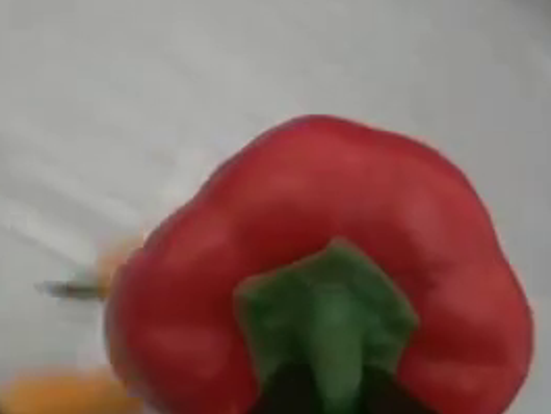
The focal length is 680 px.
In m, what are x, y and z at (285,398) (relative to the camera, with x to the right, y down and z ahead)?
(0.001, 0.026, 0.088)

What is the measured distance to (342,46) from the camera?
0.225 metres

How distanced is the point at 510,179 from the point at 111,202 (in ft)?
0.418

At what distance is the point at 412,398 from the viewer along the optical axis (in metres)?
0.090

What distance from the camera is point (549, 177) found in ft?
0.730

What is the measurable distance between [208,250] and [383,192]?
30 millimetres

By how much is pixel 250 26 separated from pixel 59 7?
2.36 inches

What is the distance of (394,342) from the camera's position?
0.109m

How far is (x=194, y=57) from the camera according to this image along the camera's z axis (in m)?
0.218

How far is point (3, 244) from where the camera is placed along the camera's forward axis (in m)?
0.196

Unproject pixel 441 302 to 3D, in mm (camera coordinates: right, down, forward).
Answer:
(28, 16, 113)

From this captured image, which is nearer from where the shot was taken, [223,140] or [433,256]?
[433,256]

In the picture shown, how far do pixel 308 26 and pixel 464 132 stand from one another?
0.061 meters

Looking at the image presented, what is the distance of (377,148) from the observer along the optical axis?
115 millimetres

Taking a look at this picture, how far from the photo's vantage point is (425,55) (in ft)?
0.748

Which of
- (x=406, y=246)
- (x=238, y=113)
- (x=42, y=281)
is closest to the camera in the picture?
(x=406, y=246)

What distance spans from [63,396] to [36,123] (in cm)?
8.2

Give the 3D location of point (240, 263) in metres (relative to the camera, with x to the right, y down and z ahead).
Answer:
(-0.006, 0.009, 0.109)

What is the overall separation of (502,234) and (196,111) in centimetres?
10.5

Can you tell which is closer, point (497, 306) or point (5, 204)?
point (497, 306)

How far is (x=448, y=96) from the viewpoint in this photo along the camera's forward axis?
225 mm

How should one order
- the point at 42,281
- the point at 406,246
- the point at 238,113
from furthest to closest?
the point at 238,113
the point at 42,281
the point at 406,246

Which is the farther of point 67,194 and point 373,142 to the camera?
point 67,194
